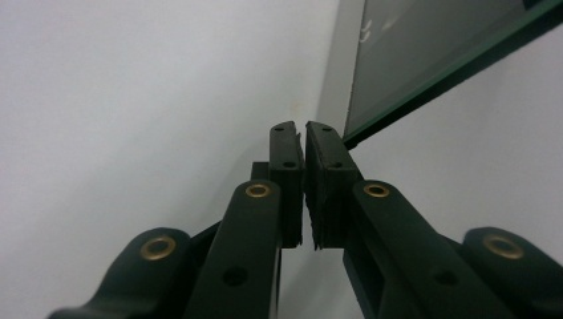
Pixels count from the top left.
I'd like to know which is nearer the camera: the point at (541, 285) or the point at (481, 168). the point at (541, 285)
For the point at (146, 144) and the point at (448, 64), which is farther from the camera? the point at (146, 144)
Determine the distance from the point at (146, 144) to the point at (448, 64). A rough figure will do. 110 millimeters
How much distance separates the camera from the point at (476, 198)? A rough figure will do. 123 millimeters
How far into the scene is the point at (387, 209), counting from the camera? A rough figure will do. 67 millimeters
From the camera's point of view, is the point at (79, 144) more than 70 millimeters away? yep
What's the 3D distance the point at (387, 209) to the point at (481, 168)? A rough figure will do. 90 millimeters
